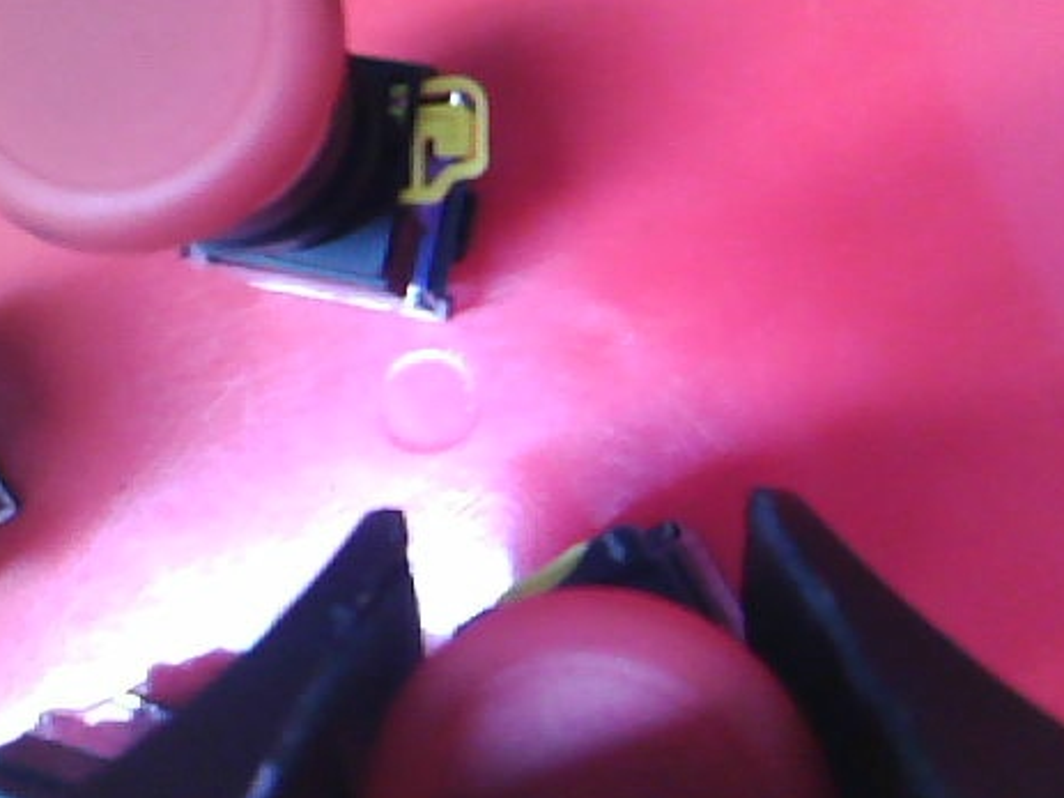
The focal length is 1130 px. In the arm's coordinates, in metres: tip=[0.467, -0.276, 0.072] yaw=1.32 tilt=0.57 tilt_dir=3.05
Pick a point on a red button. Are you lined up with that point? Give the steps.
Red button: pixel (600, 723)
Going straight down, the gripper lands at: (598, 592)
Gap right in the image ~ 0.004 m
Gap up in the image ~ -0.007 m
Image right, in the arm's axes = (cos(yaw), sin(yaw)) = (cos(1.32), sin(1.32)) = (0.248, 0.969)
Image up, in the arm's axes = (-sin(yaw), cos(yaw)) = (-0.969, 0.248)
Move = gap right * image right + gap up * image up = 0.004 * (0.248, 0.969) + (-0.007) * (-0.969, 0.248) = (0.008, 0.002) m
New position = tip + move = (0.467, -0.276) + (0.008, 0.002) = (0.475, -0.274) m
Distance to move = sqrt(0.008**2 + 0.002**2) = 0.008 m
Lined up (within 0.02 m)? 0.008 < 0.02, so yes
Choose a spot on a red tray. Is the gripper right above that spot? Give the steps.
Red tray: pixel (943, 102)
Going straight down, the gripper lands at: (598, 592)
Gap right in the image ~ 0.048 m
Gap up in the image ~ 0.066 m
Image right, in the arm's axes = (cos(yaw), sin(yaw)) = (cos(1.32), sin(1.32)) = (0.248, 0.969)
Image up, in the arm's axes = (-sin(yaw), cos(yaw)) = (-0.969, 0.248)
Move = gap right * image right + gap up * image up = 0.048 * (0.248, 0.969) + 0.066 * (-0.969, 0.248) = (-0.052, 0.063) m
New position = tip + move = (0.467, -0.276) + (-0.052, 0.063) = (0.415, -0.213) m
Distance to move = sqrt((-0.052)**2 + 0.063**2) = 0.082 m
Lined up (within 0.02 m)? 0.082 >= 0.02, so no
